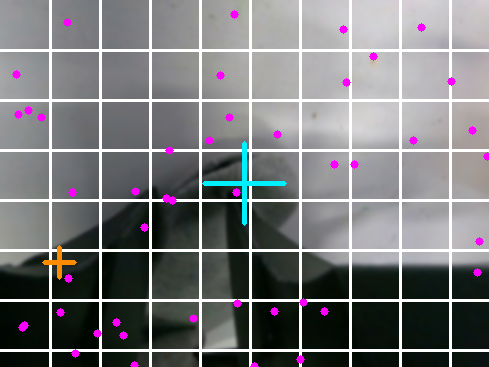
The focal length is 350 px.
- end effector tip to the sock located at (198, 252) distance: 1.7 in
